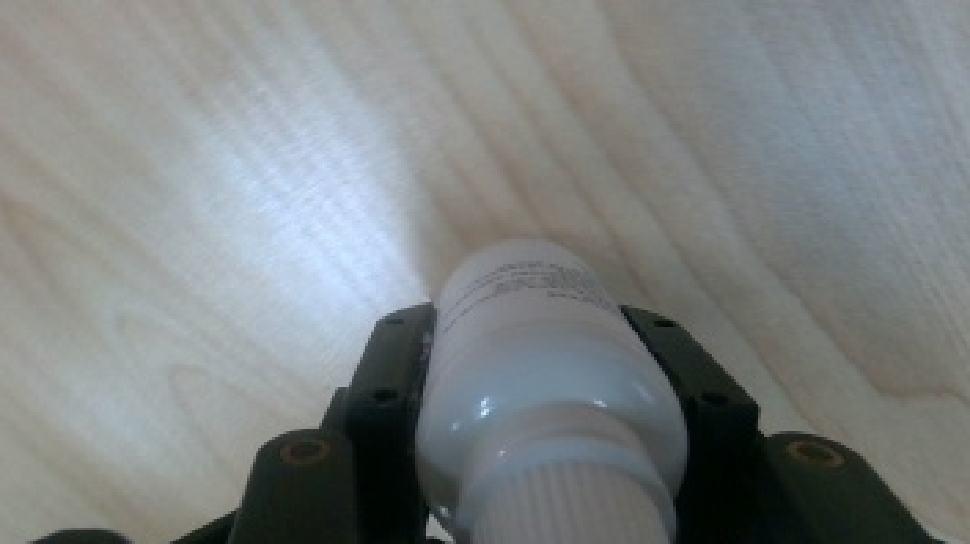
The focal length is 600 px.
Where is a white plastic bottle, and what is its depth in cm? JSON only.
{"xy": [550, 432], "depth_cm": 6.5}
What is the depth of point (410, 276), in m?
0.121
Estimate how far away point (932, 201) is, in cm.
11.0
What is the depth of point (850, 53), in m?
0.102
